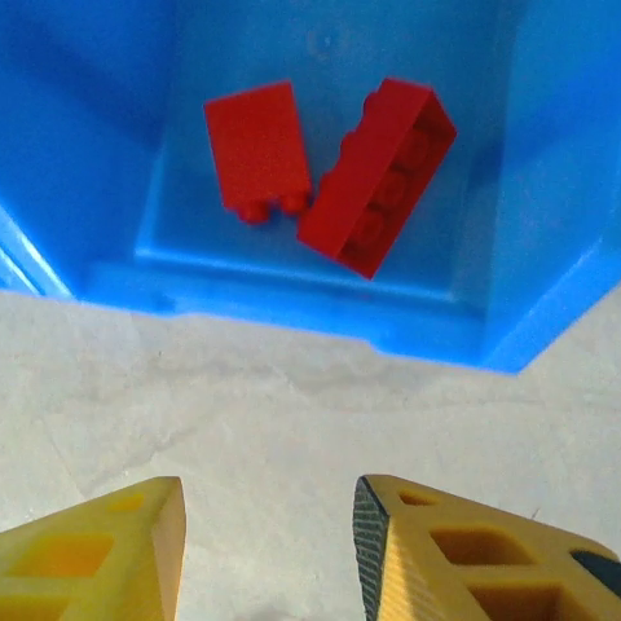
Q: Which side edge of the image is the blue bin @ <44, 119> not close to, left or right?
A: Right.
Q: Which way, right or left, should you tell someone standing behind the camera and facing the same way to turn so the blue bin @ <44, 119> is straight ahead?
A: Left.
